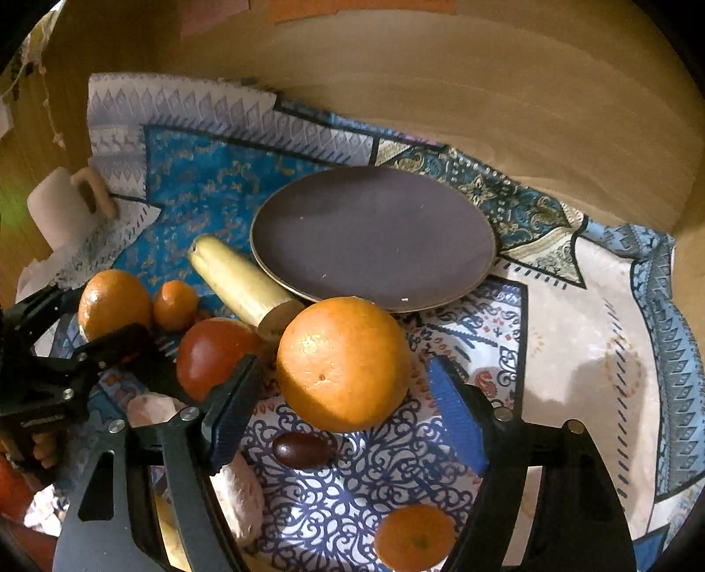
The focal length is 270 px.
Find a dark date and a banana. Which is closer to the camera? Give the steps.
Dark date: at (302, 450), depth: about 11.1 cm
Banana: at (240, 282), depth: about 15.8 cm
Comparison: 11.1 < 15.8
Answer: dark date
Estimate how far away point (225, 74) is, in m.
0.261
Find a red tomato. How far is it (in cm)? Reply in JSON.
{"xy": [216, 357], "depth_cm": 11.7}
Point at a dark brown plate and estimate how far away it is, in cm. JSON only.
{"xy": [375, 236], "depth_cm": 22.0}
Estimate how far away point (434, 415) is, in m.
0.129
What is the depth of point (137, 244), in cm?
24.5
